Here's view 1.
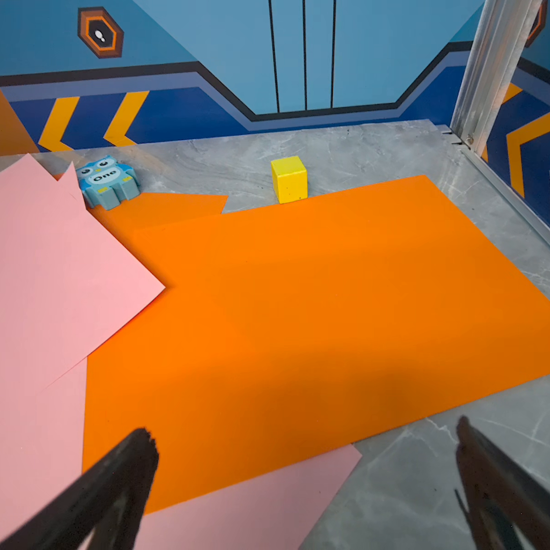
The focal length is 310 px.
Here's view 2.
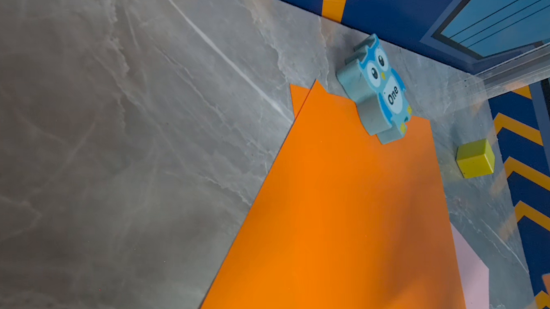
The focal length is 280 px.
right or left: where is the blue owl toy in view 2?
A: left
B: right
B
